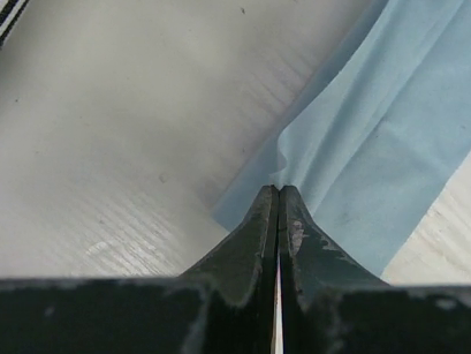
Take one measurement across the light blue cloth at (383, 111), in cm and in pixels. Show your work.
True size ≈ 6.9 cm
Endpoints: (323, 67), (457, 166)
Size in the image = √((457 − 323)² + (166 − 67)²) = 167 px
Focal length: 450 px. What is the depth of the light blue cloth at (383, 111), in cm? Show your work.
Depth = focal length × true size / size in the image = 450 × 6.9 / 167 = 18.6 cm
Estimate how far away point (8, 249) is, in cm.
15.7
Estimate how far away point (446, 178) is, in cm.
18.3
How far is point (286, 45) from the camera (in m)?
0.175
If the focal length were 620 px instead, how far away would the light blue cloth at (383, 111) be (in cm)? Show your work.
Depth = focal length × true size / size in the image = 620 × 6.9 / 167 = 25.6 cm
